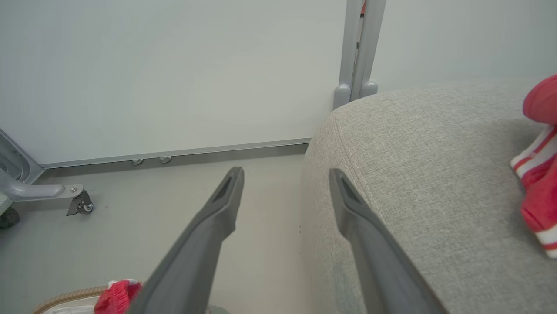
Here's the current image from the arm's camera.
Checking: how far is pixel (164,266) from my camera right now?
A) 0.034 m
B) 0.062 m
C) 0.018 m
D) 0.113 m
B
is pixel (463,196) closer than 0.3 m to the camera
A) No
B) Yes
B
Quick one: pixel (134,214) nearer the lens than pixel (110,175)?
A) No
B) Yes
B
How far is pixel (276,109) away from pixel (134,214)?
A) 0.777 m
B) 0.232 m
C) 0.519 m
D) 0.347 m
C
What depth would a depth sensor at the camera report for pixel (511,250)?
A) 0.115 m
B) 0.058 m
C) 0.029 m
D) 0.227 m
A
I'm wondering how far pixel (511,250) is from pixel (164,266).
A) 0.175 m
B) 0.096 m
A
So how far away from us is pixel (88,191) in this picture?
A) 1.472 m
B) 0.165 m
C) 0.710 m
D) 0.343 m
C
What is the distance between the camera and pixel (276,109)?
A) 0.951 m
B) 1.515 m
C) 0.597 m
C
